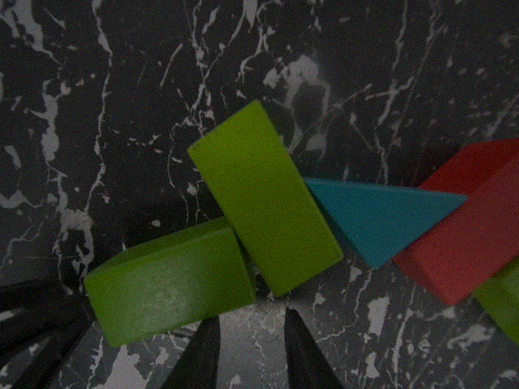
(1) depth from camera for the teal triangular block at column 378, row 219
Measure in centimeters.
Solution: About 7.9 cm.
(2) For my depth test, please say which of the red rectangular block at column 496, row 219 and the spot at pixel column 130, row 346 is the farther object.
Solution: The spot at pixel column 130, row 346.
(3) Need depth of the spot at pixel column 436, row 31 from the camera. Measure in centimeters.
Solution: About 10.1 cm.
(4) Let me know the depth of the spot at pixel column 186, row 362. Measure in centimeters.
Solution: About 6.9 cm.
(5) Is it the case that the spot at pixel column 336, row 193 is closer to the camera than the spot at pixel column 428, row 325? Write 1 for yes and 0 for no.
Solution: 1
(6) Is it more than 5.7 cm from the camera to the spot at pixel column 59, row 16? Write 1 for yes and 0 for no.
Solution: 1
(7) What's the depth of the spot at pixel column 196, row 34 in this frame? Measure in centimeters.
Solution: About 10.0 cm.
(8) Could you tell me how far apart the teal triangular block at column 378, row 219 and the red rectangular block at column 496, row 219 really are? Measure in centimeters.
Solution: About 4.3 cm.
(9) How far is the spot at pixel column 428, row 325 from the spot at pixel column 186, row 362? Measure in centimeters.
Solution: About 12.3 cm.
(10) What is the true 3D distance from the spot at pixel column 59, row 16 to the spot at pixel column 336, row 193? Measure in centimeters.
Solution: About 14.2 cm.
